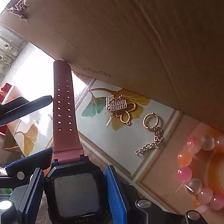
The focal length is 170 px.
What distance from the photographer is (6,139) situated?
39.11 inches

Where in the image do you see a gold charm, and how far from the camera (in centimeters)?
(117, 109), 14.8 centimeters

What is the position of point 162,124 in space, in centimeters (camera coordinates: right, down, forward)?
(3.7, 0.8, 12.1)

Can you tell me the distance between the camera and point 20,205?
7.4 centimetres

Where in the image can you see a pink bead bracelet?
(221, 172)

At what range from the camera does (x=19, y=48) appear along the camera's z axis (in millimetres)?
2087

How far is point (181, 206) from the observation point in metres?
0.087

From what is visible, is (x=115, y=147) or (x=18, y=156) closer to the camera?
(x=115, y=147)

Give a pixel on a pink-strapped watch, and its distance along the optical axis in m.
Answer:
(73, 194), 0.111 m

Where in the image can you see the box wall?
(173, 23)

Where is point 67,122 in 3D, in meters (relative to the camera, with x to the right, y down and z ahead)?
(-0.040, 0.009, 0.151)

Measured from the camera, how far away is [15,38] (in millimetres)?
1997

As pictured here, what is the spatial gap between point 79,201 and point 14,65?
93.36 inches

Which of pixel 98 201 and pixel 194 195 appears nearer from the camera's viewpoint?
pixel 194 195

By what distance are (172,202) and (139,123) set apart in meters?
0.062

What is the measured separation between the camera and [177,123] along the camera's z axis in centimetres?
11.4

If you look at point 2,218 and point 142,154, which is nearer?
point 2,218

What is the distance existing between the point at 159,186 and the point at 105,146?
5.6 cm

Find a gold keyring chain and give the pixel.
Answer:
[158, 137]

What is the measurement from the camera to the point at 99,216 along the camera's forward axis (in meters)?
0.106

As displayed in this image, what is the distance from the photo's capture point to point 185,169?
0.096 meters

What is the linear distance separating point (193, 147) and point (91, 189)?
7.6 centimetres
